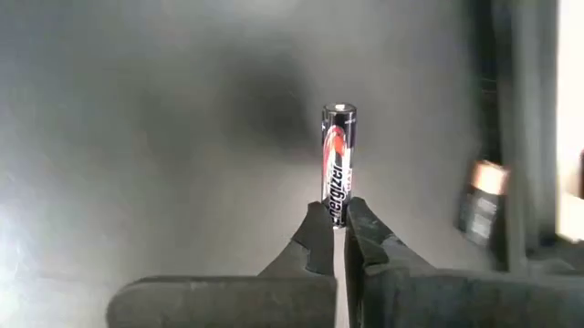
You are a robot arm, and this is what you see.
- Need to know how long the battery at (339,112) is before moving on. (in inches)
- 1.4 in, roughly.
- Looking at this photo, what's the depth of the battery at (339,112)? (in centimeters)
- Roughly 8.6 cm.
